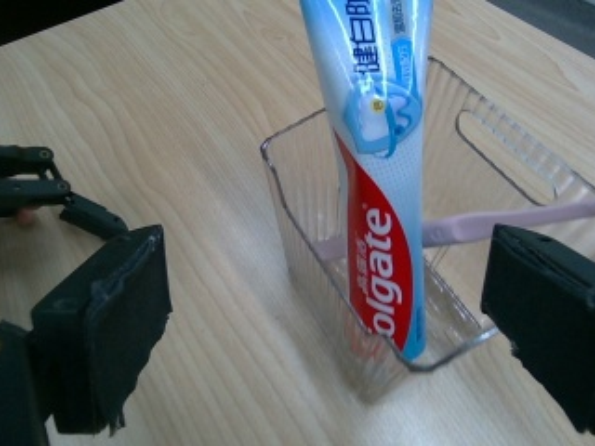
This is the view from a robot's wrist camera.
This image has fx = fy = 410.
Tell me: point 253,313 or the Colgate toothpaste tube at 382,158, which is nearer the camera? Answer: the Colgate toothpaste tube at 382,158
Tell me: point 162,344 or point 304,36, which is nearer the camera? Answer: point 162,344
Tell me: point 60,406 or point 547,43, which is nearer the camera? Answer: point 60,406
